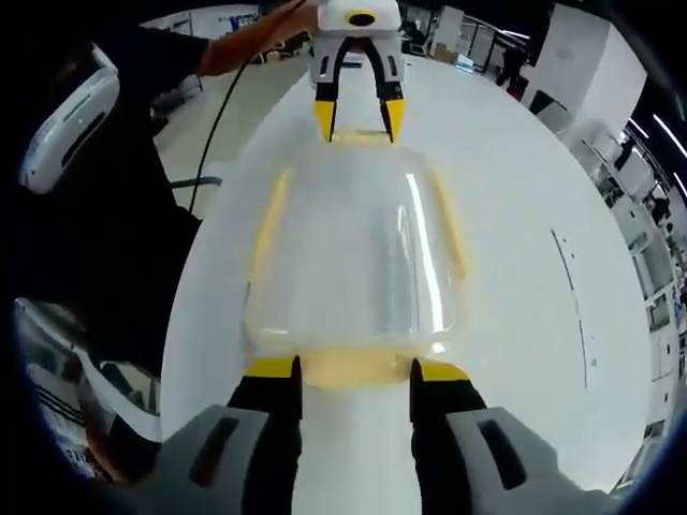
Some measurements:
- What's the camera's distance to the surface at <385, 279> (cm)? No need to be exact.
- 22 centimeters
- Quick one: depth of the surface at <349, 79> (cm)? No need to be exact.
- 56 centimeters
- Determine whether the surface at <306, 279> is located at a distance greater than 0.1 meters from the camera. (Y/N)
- Y
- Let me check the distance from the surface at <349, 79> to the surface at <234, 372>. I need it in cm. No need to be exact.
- 80 centimeters
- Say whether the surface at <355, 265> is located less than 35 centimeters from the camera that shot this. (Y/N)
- Y
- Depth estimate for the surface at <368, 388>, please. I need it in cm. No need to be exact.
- 18 centimeters
